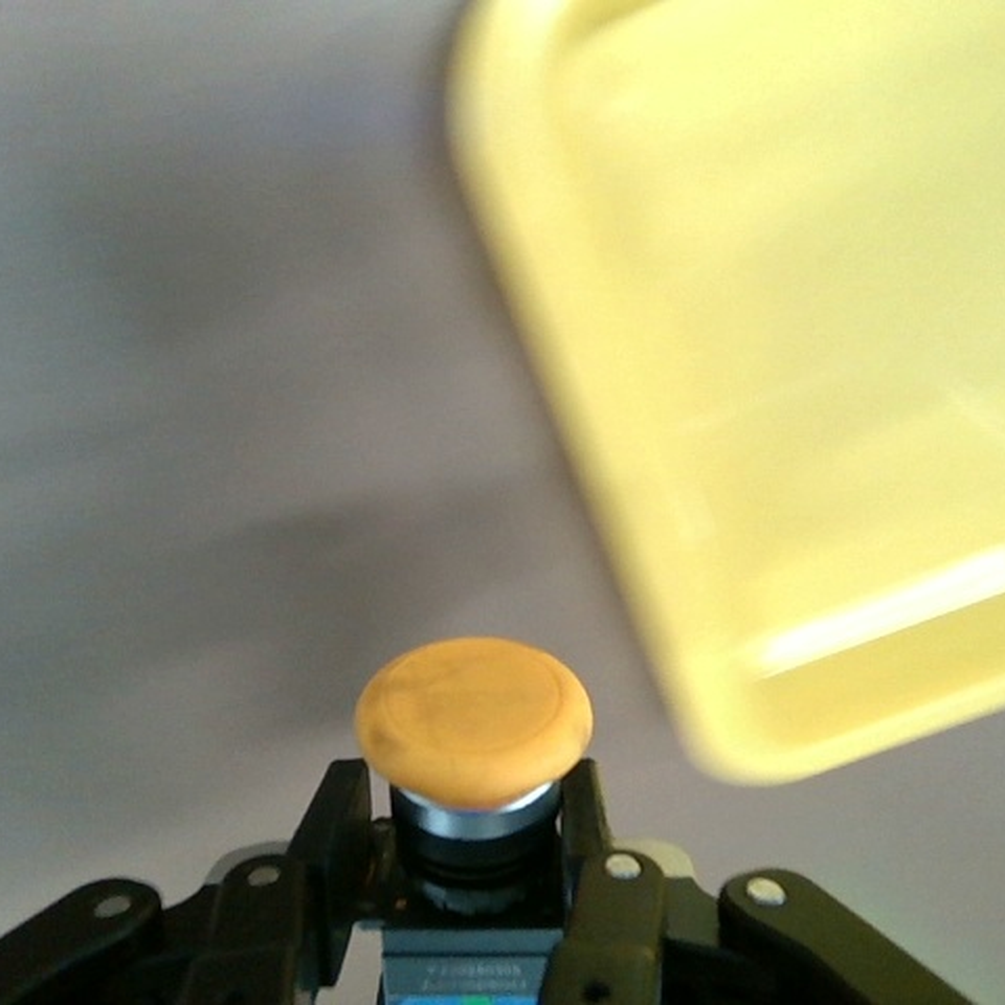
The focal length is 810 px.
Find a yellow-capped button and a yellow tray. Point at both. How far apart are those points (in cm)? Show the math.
Yellow-capped button: pixel (472, 721), depth ≈ 13.2 cm
Yellow tray: pixel (838, 260), depth ≈ 21.8 cm
Gap in the image plane ≈ 13.8 cm
Depth gap = 21.8 − 13.2 = 8.6 cm
Total distance = √(gap in the image plane² + depth gap²) = √(13.8² + 8.6²) = 16.3 cm
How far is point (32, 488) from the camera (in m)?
0.218
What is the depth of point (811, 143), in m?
0.201
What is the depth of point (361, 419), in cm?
22.1
